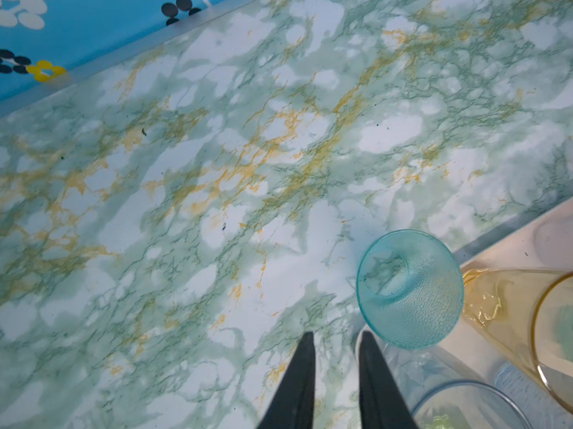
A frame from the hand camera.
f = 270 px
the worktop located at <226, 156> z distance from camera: 35 cm
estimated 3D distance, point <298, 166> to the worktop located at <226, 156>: 9 cm
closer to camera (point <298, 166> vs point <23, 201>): point <298, 166>
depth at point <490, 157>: 29 cm
